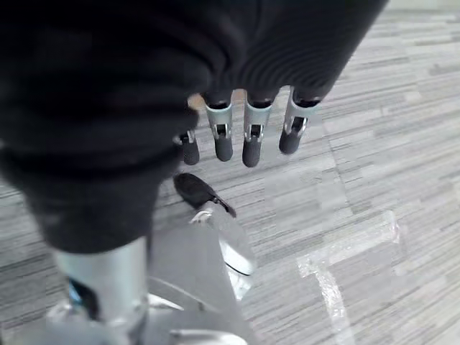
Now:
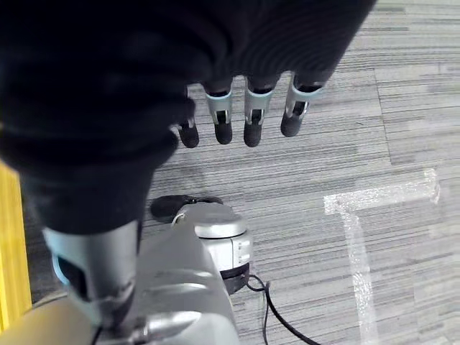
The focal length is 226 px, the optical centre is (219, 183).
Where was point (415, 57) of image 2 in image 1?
[358, 104]
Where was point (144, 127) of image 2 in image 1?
on the gripper
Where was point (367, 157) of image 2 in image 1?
[330, 211]
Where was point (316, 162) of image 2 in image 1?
[283, 224]
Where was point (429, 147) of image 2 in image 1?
[383, 189]
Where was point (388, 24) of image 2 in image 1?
hidden
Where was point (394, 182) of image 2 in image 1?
[358, 230]
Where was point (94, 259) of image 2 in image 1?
on the gripper
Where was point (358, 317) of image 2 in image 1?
out of view
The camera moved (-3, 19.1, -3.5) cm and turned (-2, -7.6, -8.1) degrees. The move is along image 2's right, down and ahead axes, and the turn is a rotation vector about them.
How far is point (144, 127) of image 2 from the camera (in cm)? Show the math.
In image 1: it moves with the camera, so can't triangulate
Depth by eye ≈ 5.8 cm
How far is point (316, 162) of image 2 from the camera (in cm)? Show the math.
In image 1: (283, 224)
Lens distortion: small
With the camera's turn undone = (283, 224) rotated by (2, 7.6, 8.1) degrees = (310, 229)
Shift in y = 229 − 162 = 67 px
Pixels from centre = 229 − 183 = 46 px
Depth = (focal length × move down − pixels from centre × move ahead) ÷ shift = (226 × 19.1 − 46 × (-3.5)) ÷ 67 = (4316.6 − (-161)) ÷ 67 = 4477.6 ÷ 67 = 66.8 cm
